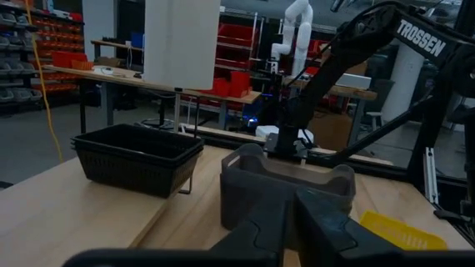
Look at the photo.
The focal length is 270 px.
lateral correction for the black basket at (137,158) (inches)	left 7.5
lateral correction for the grey basket at (258,179) (inches)	left 1.0
